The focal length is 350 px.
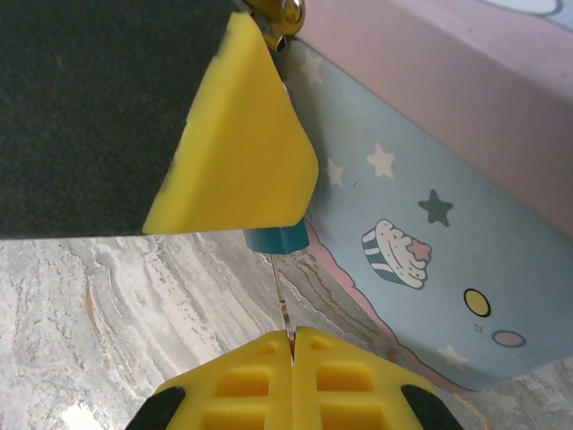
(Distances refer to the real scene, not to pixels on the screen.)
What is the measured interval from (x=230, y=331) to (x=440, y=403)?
0.096 metres

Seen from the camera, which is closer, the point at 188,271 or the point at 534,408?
the point at 534,408

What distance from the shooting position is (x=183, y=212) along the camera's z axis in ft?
0.156

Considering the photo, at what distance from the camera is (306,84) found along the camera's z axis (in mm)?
75

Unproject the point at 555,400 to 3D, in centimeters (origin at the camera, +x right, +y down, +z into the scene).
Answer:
(9.0, 6.3, 11.7)

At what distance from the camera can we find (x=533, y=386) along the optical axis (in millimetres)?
120

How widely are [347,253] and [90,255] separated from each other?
12.5 cm

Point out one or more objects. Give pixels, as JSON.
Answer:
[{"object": "thin silvery key", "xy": [282, 305]}, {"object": "teal padlock", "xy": [275, 238]}]

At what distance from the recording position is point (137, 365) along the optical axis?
13.8 centimetres

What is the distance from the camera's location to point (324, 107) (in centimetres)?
7.5

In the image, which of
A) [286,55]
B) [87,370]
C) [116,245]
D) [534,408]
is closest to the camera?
[286,55]

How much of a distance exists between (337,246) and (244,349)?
0.040m

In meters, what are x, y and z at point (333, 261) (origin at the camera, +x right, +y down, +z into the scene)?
(0.014, 0.014, 0.108)

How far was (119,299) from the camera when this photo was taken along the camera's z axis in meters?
0.150

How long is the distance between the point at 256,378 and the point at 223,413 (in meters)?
0.014

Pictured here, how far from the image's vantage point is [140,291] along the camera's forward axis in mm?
151

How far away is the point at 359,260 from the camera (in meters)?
0.097

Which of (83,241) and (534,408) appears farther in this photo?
(83,241)
